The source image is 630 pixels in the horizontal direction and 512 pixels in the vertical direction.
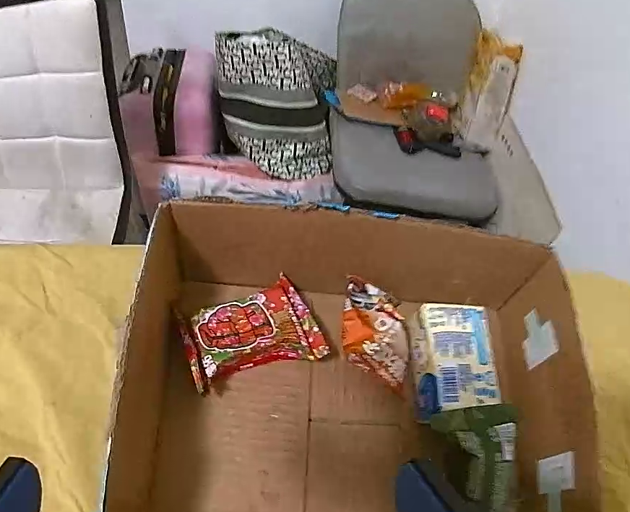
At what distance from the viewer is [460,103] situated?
1091 mm

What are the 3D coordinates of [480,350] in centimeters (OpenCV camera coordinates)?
(14.0, 7.2, 34.6)

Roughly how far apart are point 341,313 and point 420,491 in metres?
0.304

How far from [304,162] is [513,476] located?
32.23 inches

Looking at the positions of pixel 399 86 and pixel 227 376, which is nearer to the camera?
pixel 227 376

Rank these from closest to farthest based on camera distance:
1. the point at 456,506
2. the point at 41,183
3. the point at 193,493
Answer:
the point at 456,506, the point at 193,493, the point at 41,183

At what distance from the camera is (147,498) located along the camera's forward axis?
0.871 ft

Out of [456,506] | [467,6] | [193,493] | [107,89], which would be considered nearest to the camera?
[456,506]

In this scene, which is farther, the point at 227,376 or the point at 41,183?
the point at 41,183

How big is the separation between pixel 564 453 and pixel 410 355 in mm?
162

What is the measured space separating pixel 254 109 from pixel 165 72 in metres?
0.260

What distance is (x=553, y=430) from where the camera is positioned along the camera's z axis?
0.312m

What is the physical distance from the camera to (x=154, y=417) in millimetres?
296

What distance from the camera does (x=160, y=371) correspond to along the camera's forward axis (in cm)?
31.0

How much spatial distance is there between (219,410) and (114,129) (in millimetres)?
603

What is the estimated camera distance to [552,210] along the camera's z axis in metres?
0.824

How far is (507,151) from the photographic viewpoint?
99.9 centimetres

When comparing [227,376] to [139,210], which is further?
[139,210]

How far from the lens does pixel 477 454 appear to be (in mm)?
282

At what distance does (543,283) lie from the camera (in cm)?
36.6

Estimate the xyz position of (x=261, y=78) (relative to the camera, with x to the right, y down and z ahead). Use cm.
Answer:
(-9.7, -38.1, 89.2)

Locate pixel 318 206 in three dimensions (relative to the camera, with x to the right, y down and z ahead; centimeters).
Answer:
(0.4, -3.6, 32.3)

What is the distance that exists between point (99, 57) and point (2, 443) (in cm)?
60.3
